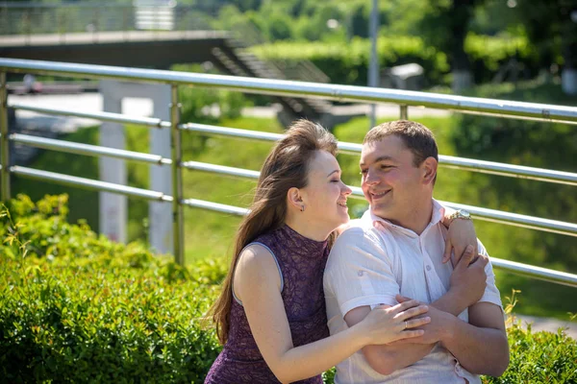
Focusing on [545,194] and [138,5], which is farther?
[138,5]

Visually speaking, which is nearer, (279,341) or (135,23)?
(279,341)

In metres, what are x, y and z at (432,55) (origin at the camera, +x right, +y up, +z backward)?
(6.21, 5.92, -35.84)

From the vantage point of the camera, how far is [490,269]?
2816 millimetres

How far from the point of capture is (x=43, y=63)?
5215 millimetres

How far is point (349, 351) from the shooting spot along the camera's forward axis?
2443 mm

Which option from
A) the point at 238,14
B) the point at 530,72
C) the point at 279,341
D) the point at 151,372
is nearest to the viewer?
the point at 279,341

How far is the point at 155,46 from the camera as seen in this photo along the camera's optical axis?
87.4 ft

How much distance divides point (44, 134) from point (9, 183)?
2166 cm

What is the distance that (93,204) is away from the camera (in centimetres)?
2238

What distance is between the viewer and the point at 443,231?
2854 mm

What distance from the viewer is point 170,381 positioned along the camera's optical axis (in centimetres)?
326

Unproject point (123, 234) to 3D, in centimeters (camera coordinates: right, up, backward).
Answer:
(-259, -67, -1302)

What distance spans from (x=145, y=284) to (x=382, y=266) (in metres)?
1.56

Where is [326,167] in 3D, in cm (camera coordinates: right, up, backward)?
(12, 8, -271)

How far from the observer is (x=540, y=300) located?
14727mm

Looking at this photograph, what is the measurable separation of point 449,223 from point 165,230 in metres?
8.54

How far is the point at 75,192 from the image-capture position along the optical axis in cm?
2320

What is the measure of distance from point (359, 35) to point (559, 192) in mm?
57998

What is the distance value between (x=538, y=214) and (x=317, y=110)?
10995mm

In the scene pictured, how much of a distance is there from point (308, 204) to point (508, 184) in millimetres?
17808

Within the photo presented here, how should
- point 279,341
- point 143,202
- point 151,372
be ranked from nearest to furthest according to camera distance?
point 279,341, point 151,372, point 143,202

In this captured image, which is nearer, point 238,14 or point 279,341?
point 279,341
